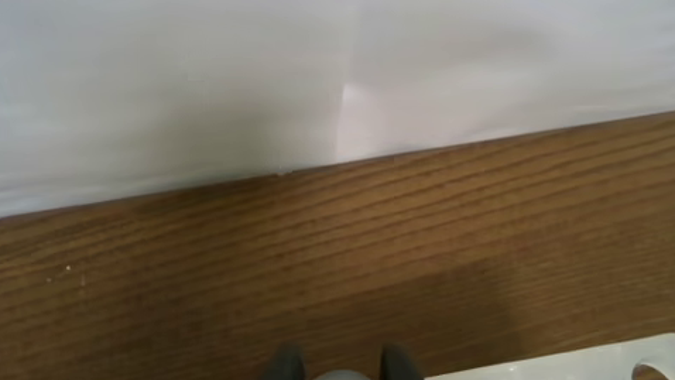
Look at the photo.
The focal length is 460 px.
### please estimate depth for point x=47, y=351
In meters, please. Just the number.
0.205

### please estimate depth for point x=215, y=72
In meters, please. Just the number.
0.199

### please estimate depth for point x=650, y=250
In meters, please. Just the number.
0.251

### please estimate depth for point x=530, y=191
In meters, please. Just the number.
0.270

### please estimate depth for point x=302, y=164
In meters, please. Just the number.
0.266

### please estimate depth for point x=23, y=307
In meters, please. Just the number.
0.215

